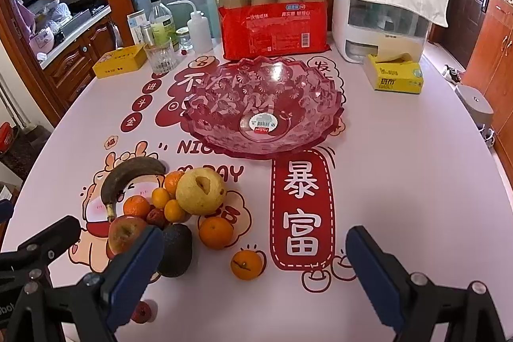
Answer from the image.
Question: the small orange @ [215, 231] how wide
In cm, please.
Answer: Around 4.5 centimetres

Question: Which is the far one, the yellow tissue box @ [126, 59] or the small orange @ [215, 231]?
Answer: The yellow tissue box

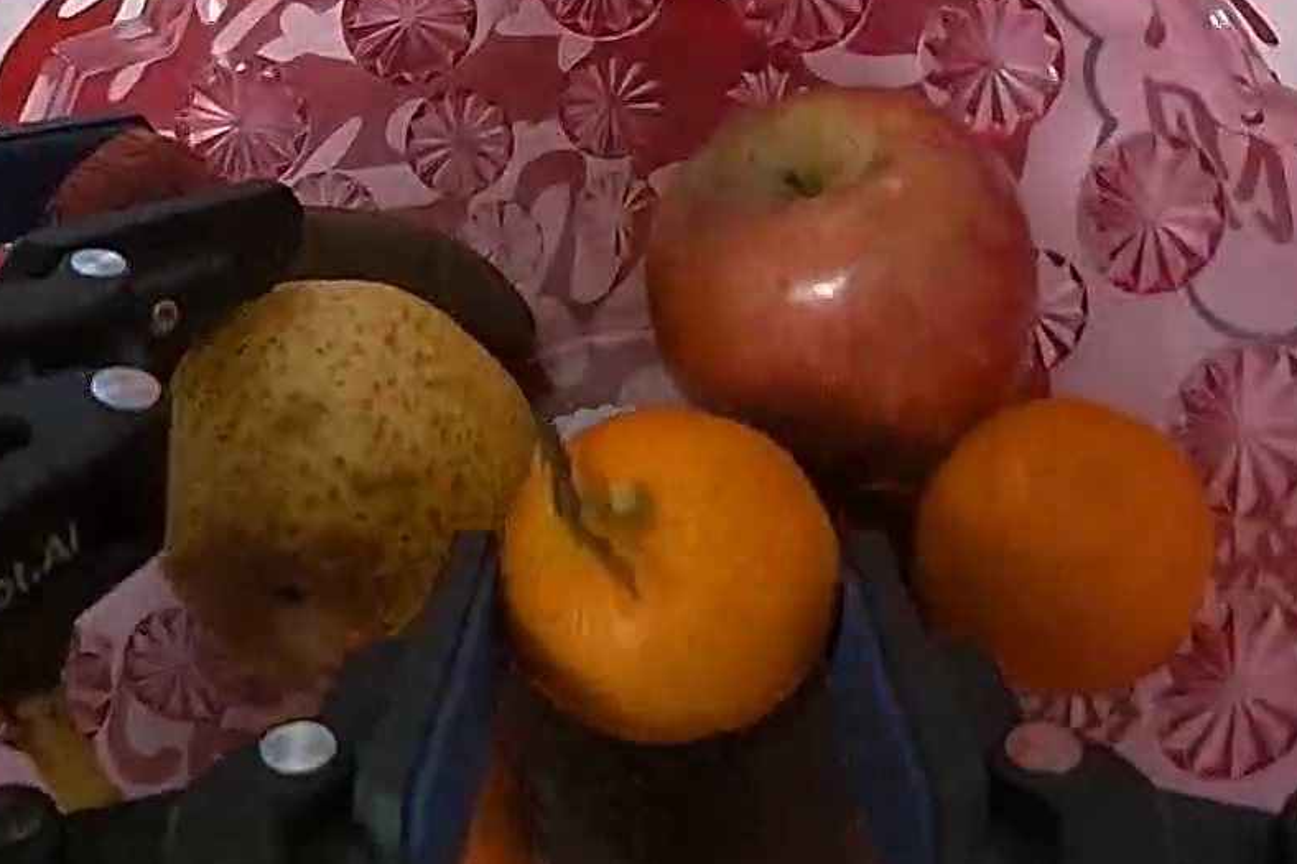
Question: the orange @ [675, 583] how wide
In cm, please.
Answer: Around 3.7 centimetres

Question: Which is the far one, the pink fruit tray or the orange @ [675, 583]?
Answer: The pink fruit tray

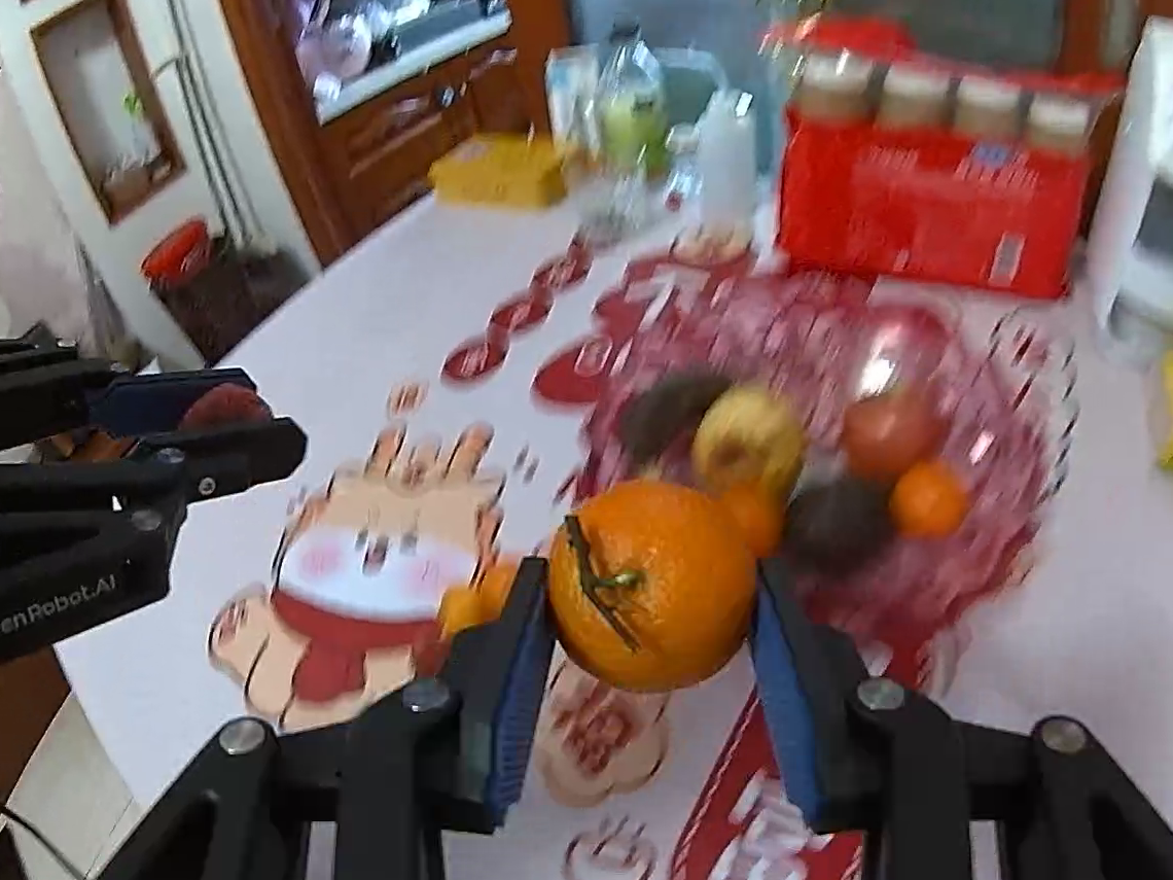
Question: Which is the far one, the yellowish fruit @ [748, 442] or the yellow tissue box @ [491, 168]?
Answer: The yellow tissue box

